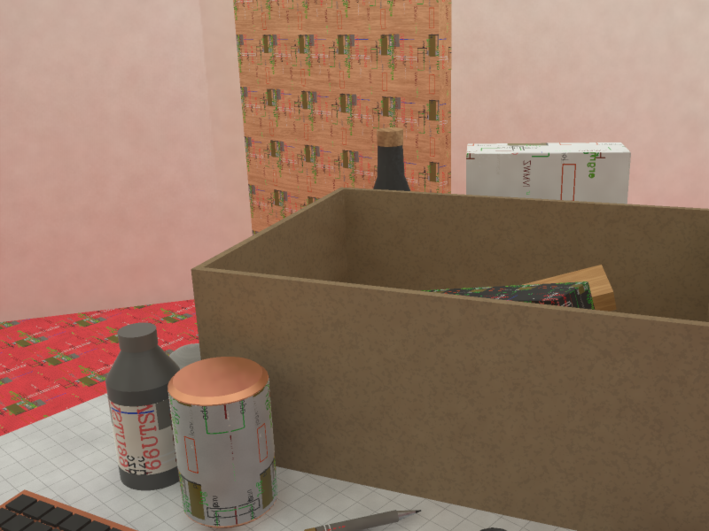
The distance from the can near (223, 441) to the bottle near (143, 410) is 9.1 cm.
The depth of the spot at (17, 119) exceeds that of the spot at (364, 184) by 49.3 cm.
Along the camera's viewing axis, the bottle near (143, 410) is 60.7 cm out.
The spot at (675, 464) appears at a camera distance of 51.9 cm.
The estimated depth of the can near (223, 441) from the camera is 55.3 cm.
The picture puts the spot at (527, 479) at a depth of 56.6 cm.
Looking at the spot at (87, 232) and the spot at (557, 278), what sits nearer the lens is the spot at (557, 278).
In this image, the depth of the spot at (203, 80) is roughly 301.5 cm.
